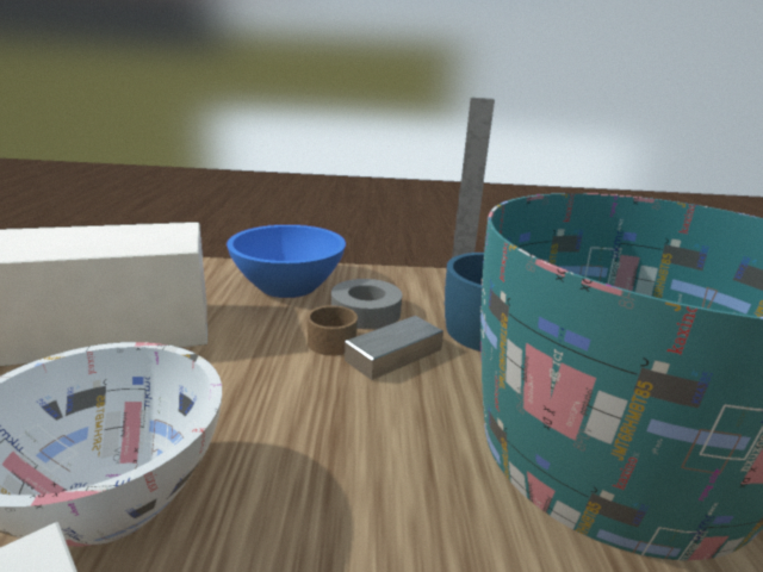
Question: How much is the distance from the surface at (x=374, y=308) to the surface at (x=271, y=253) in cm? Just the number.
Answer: 15.0

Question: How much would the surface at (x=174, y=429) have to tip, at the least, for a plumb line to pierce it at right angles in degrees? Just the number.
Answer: 57

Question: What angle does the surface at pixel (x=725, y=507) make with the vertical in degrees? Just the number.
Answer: 9

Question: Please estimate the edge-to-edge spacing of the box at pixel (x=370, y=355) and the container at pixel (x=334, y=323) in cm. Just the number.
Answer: 0.8

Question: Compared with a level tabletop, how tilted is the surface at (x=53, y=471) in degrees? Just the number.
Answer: 52

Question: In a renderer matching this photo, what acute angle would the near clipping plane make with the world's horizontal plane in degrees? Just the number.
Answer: 66

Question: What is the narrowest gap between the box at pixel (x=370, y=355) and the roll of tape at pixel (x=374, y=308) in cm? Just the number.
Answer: 2.2

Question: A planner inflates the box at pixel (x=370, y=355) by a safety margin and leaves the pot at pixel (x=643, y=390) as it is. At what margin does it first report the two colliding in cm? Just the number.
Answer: 5.7

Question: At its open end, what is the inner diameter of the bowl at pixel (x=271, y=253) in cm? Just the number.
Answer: 9.6

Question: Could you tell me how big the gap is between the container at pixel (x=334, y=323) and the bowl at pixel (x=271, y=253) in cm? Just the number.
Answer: 4.6

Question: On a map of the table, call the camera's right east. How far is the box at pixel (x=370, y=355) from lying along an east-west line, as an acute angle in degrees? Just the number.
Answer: 41

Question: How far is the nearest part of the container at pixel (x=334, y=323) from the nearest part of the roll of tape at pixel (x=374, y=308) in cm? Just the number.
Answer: 1.1

